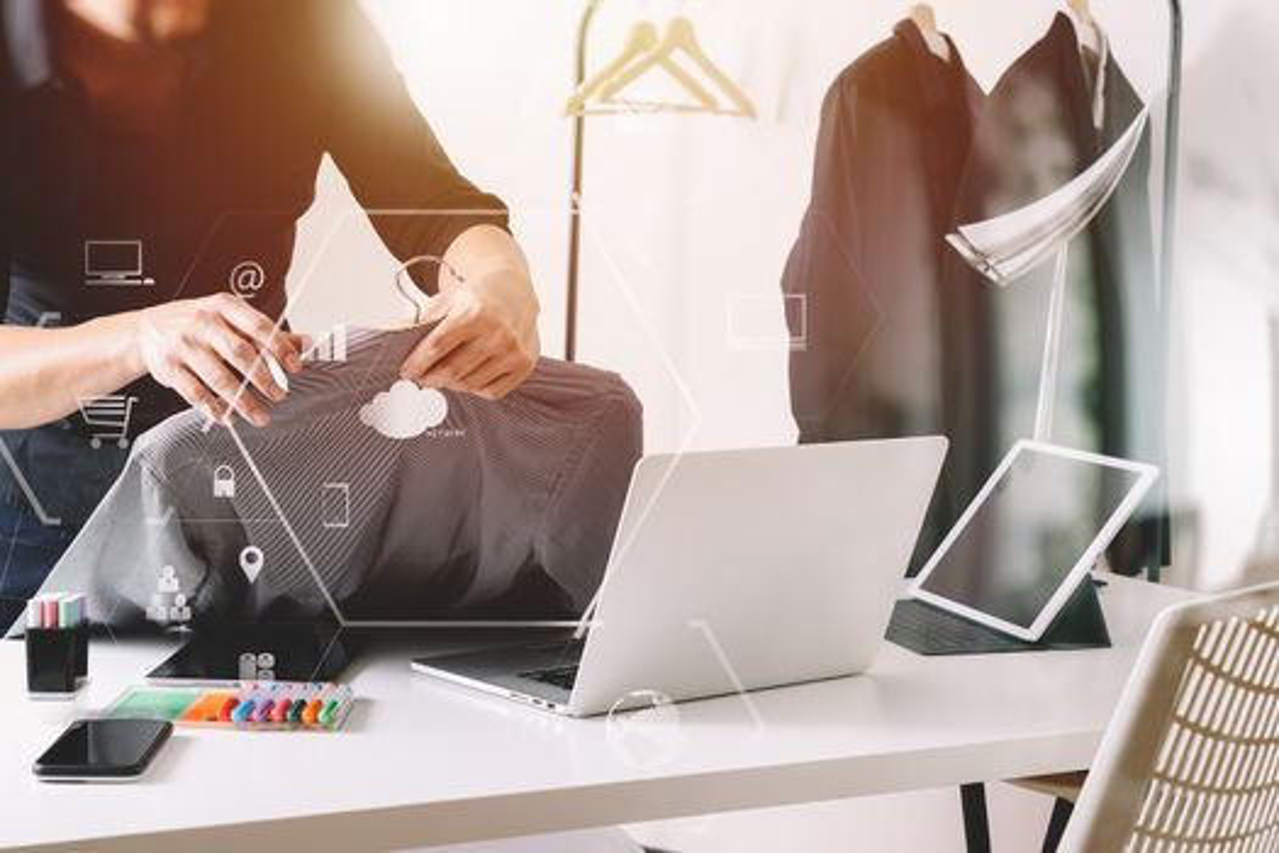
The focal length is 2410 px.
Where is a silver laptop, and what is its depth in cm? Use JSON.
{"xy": [729, 578], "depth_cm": 179.6}
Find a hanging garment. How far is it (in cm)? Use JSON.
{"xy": [371, 500], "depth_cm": 190.9}
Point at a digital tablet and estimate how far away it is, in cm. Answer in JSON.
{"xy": [1031, 537], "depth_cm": 213.7}
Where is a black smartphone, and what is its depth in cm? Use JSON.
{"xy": [103, 751], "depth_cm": 164.1}
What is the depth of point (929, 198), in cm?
282.6
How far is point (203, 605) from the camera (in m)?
1.948
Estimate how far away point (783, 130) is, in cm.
276.6
